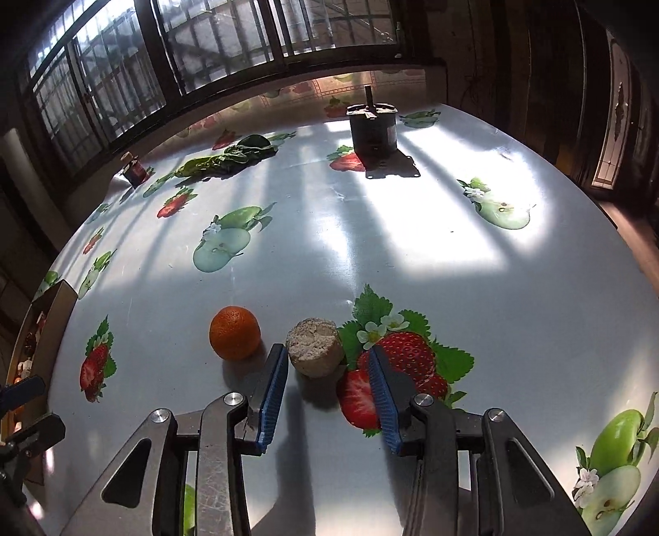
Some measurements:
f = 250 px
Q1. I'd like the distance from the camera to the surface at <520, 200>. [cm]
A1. 16.5 cm.

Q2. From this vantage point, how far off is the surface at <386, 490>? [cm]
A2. 8.3 cm.

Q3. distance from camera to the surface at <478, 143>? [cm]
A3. 23.0 cm.

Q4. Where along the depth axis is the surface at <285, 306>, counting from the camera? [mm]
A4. 159 mm.

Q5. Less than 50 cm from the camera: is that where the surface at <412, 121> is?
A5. Yes.

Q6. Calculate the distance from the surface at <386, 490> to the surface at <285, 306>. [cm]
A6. 12.1 cm.

